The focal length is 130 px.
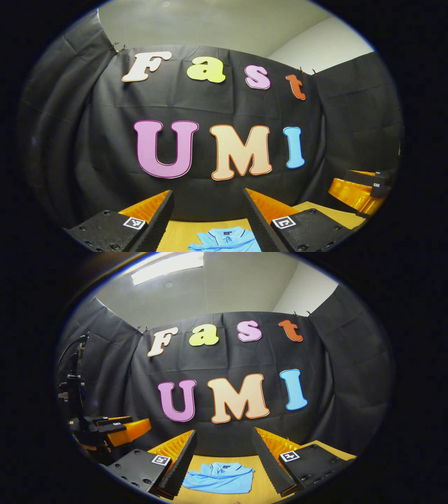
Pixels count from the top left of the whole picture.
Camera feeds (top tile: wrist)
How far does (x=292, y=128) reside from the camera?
2.445ft

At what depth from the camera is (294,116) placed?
0.783 meters

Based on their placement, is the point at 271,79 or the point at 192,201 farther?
the point at 271,79

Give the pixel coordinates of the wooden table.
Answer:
[176,240]

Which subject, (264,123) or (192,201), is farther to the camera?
(264,123)

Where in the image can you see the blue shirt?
(225,248)

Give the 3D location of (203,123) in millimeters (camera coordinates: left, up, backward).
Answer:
(99, 11, -630)

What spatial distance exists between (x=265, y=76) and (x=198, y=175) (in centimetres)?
84.3

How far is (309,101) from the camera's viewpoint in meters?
0.873

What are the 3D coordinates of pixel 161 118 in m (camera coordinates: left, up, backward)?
(0.307, 0.046, -0.587)

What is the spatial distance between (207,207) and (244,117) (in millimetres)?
566

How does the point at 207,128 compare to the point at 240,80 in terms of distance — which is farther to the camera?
the point at 240,80

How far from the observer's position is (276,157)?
66.9 centimetres

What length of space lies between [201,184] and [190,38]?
2328mm

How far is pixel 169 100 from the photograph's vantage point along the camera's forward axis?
62.2 centimetres

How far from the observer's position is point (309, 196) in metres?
0.672

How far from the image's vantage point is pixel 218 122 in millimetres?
652

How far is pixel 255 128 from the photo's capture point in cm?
68.2

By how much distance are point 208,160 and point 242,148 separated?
0.594 ft
